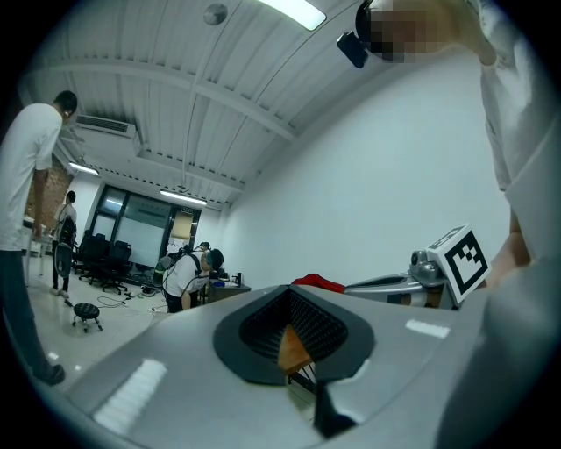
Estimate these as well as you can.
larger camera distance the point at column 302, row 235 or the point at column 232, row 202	point at column 232, row 202
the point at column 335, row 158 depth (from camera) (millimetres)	1071
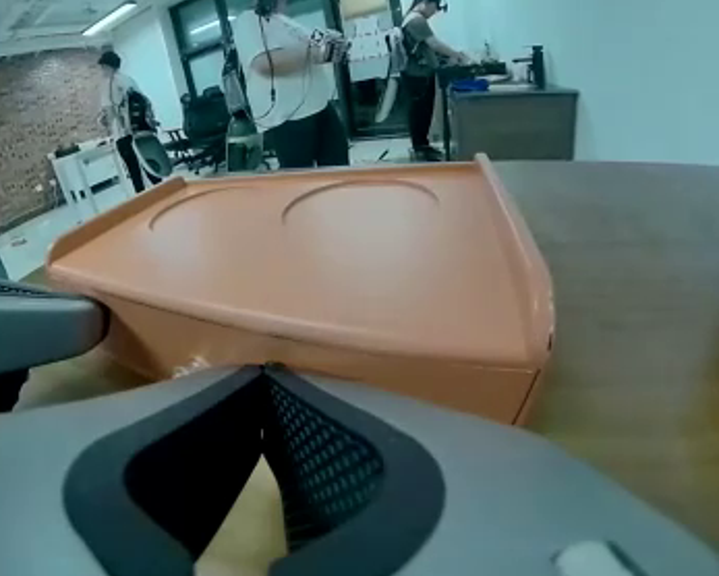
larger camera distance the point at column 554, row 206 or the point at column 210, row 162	point at column 210, row 162
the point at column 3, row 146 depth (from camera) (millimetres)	2246
